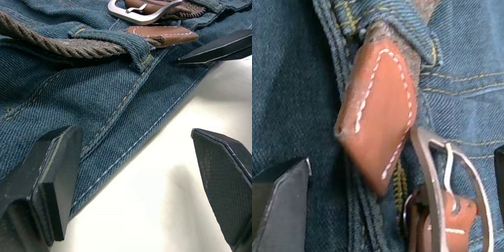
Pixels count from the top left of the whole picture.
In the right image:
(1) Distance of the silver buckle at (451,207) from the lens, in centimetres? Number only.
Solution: 10.7
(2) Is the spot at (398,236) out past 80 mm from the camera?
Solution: Yes
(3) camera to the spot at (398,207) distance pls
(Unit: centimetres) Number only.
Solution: 11.2
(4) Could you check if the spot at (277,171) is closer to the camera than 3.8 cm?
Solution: No
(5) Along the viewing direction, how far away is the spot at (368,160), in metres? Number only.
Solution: 0.100
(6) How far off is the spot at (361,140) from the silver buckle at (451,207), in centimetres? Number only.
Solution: 3.2
